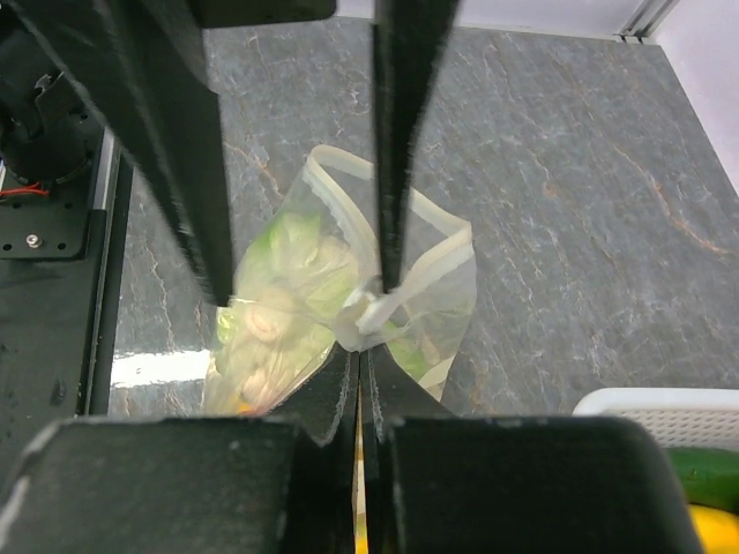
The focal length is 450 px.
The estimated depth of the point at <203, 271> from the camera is 11 centimetres.
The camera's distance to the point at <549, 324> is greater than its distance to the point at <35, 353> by 9 centimetres.
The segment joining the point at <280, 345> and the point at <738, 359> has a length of 48 centimetres.
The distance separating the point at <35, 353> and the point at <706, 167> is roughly 75 centimetres.
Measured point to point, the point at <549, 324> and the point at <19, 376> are 45 centimetres apart.
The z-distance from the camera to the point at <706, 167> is 57 centimetres.
